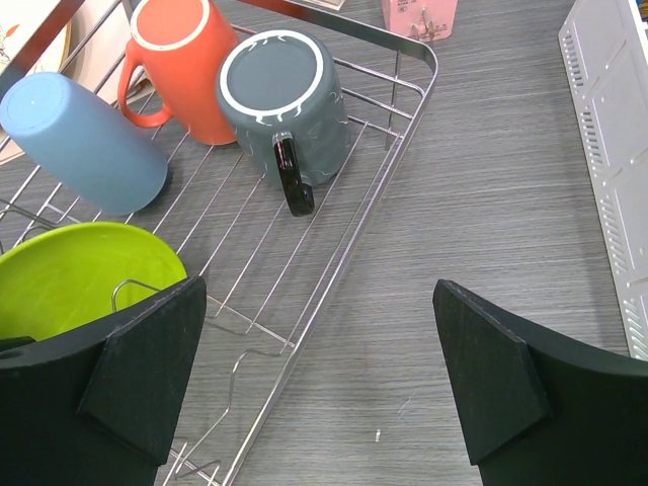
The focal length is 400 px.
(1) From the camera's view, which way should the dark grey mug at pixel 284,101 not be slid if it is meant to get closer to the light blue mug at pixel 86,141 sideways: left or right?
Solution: right
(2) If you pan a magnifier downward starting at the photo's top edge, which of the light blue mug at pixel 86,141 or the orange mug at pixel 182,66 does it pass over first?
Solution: the orange mug
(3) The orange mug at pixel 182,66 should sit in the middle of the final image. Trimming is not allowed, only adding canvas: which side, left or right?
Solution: left
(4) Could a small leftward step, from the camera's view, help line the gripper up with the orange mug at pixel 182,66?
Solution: yes
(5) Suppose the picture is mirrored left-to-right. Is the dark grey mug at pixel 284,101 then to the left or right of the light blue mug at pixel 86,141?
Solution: left
